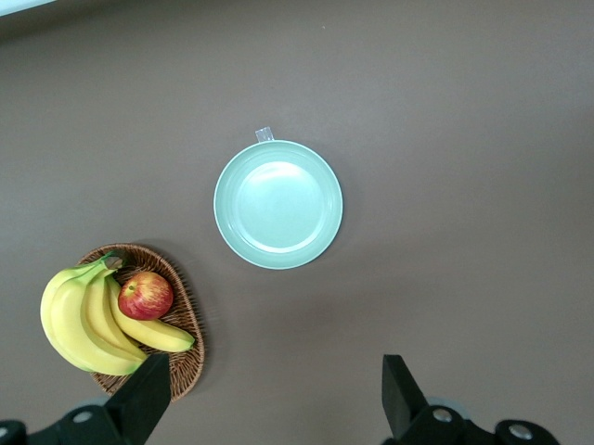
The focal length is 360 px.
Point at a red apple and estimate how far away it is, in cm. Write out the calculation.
Location: (145, 298)
Edges: (119, 296), (173, 296)
Apparent span = 173 - 119 = 54 px
Physical span ~ 7.7 cm
Distance from the camera = focal length * physical span / apparent span = 360 * 7.7 / 54 = 51.3 cm
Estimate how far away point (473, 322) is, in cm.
57.6
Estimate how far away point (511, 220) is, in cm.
55.6
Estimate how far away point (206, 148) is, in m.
0.571
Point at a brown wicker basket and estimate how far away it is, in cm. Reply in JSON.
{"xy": [187, 365], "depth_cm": 60.0}
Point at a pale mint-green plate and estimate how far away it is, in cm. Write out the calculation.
Location: (277, 192)
Edges: (213, 204), (342, 204)
Apparent span = 342 - 213 = 129 px
Physical span ~ 19.7 cm
Distance from the camera = focal length * physical span / apparent span = 360 * 19.7 / 129 = 55.0 cm
